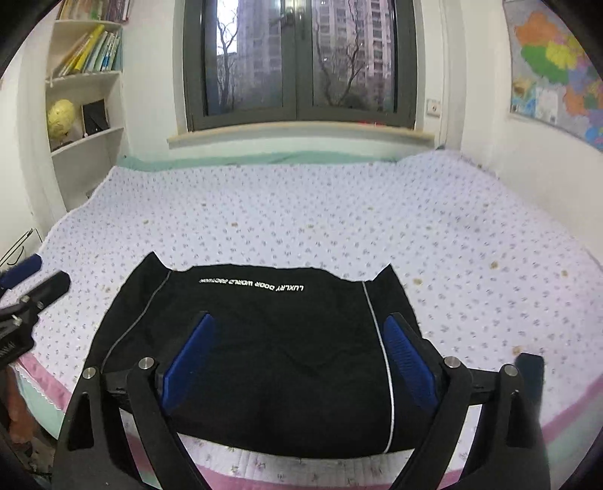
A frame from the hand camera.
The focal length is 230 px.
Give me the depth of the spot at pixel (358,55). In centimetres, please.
75.3 centimetres
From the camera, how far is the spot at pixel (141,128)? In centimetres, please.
93.2 centimetres
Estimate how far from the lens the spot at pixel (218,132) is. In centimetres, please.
94.2 centimetres
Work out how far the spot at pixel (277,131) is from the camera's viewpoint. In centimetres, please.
92.7 centimetres
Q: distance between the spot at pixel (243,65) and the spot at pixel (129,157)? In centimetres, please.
85.2 centimetres
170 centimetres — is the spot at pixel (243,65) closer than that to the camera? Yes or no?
Yes
